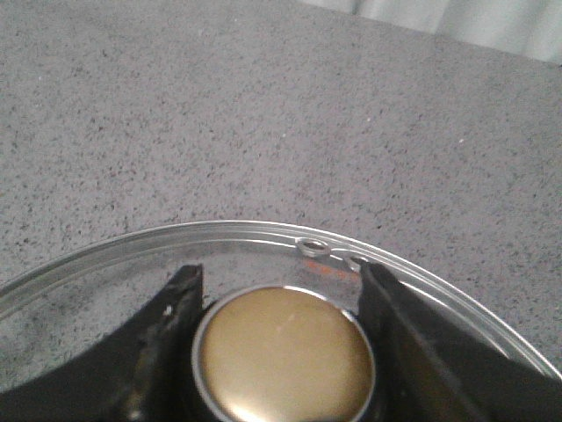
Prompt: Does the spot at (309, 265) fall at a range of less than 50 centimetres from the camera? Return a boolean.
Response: True

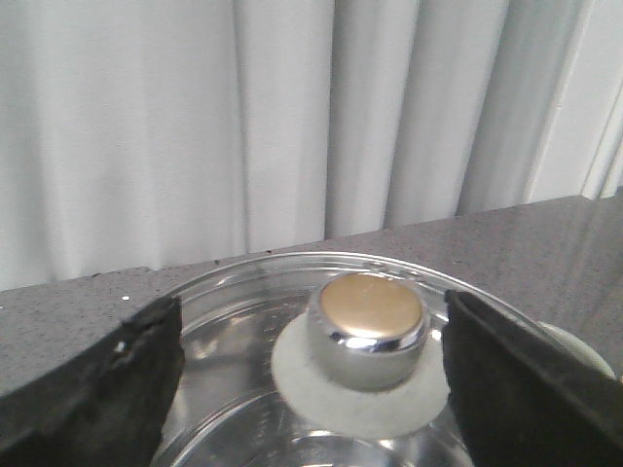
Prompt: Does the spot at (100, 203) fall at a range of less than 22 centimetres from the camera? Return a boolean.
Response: False

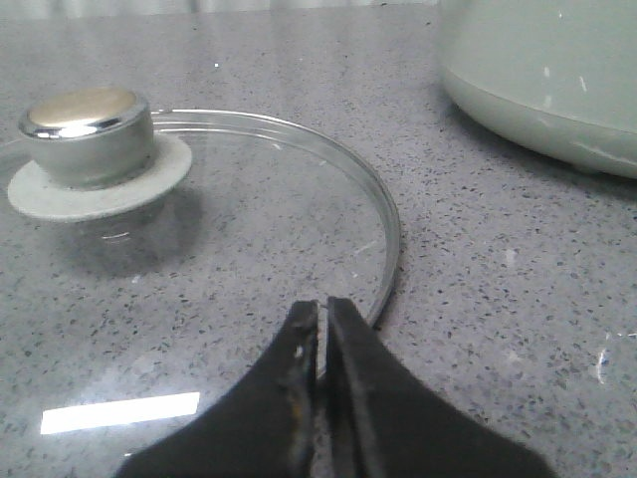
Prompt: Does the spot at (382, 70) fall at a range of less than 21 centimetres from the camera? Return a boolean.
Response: False

